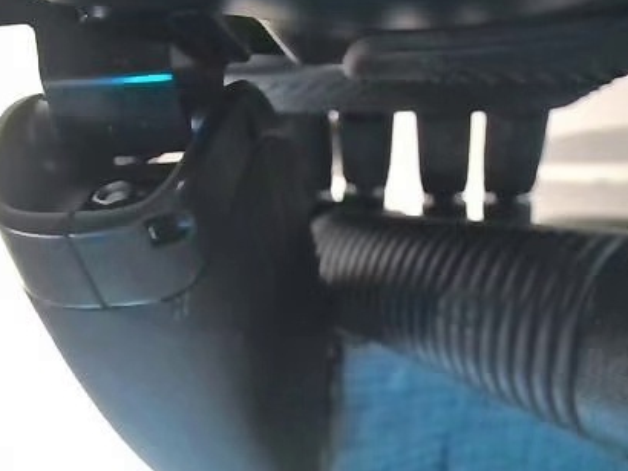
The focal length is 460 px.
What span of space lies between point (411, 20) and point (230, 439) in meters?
0.070

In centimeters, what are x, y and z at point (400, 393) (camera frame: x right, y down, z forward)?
(2.6, 4.8, 13.2)

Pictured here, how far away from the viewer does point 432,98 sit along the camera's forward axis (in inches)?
3.67

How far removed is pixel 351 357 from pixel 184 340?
0.204 feet

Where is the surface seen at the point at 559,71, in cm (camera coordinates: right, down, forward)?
(3.7, -2.5, 6.6)

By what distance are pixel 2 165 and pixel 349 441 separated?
0.337 feet

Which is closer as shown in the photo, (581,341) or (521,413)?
(581,341)

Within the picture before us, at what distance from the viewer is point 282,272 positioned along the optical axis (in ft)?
0.267

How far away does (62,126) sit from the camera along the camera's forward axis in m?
0.067

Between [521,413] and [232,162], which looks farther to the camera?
[521,413]

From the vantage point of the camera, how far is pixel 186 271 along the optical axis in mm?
66

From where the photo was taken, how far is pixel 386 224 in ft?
0.331

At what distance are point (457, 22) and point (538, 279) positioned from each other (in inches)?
1.59

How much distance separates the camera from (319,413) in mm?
93

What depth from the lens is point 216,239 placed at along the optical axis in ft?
0.222

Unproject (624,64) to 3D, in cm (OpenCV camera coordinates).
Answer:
(4.6, -2.6, 6.4)

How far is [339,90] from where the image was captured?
0.097 meters

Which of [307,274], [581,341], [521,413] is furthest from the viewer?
[521,413]

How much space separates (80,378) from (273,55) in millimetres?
63

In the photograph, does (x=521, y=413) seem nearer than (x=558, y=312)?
No

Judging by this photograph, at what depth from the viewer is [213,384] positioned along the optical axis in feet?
0.240

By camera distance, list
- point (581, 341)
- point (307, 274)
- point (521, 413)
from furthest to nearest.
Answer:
1. point (521, 413)
2. point (307, 274)
3. point (581, 341)

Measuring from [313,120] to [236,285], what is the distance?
0.204 ft
